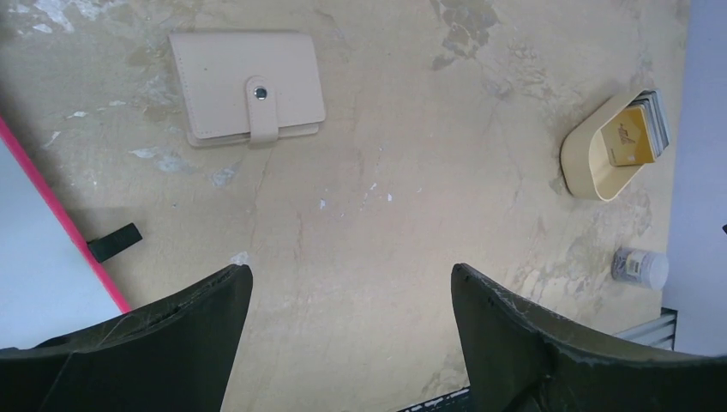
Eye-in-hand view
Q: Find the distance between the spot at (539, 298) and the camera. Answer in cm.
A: 50
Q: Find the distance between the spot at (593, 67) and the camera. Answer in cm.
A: 51
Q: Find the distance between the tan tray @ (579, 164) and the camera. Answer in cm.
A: 47
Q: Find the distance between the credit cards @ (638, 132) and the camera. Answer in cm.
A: 50
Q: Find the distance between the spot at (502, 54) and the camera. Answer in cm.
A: 42
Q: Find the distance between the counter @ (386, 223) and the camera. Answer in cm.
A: 36
